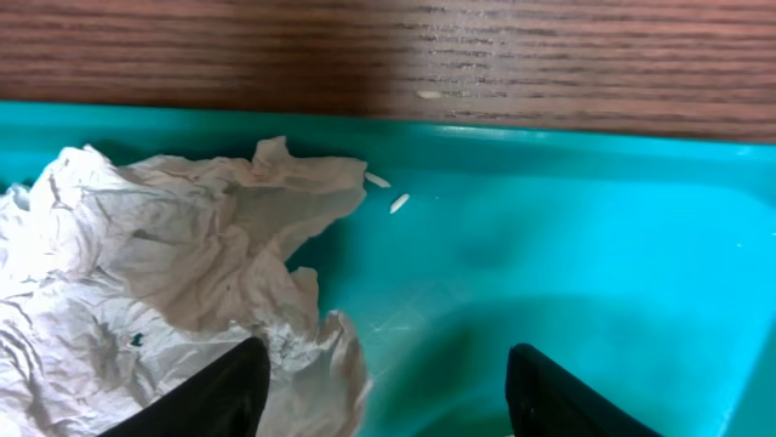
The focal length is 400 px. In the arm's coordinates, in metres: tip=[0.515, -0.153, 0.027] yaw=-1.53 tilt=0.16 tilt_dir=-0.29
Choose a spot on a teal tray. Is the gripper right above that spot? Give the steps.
Teal tray: at (577, 243)
Spot straight below the gripper: (382, 308)
Gap right in the picture ≈ 0.057 m
Gap up in the picture ≈ 0.021 m
Picture right, in the arm's axes = (cos(yaw), sin(yaw)) = (cos(-1.53), sin(-1.53)) = (0.041, -0.999)
Picture up, in the arm's axes = (-sin(yaw), cos(yaw)) = (0.999, 0.041)
Move = gap right × picture right + gap up × picture up = 0.057 × (0.041, -0.999) + 0.021 × (0.999, 0.041) = (0.023, -0.056) m
Goal = tip + move = (0.515, -0.153) + (0.023, -0.056) = (0.538, -0.209) m
Length of the move = √(0.023² + (-0.056)²) = 0.061 m
Lined up (within 0.02 m)? 0.061 ≥ 0.02, so no
